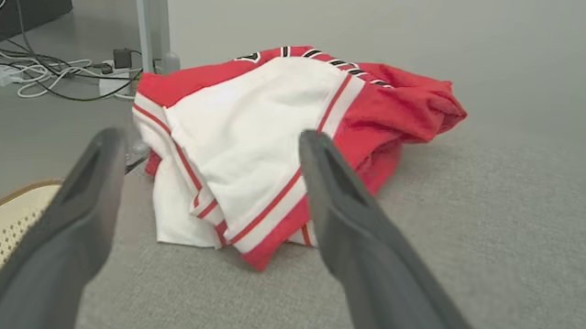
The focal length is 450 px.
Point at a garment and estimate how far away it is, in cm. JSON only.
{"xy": [225, 114], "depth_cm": 32.3}
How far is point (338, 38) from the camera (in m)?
0.80
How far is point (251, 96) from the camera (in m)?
0.33
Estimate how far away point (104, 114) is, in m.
1.25
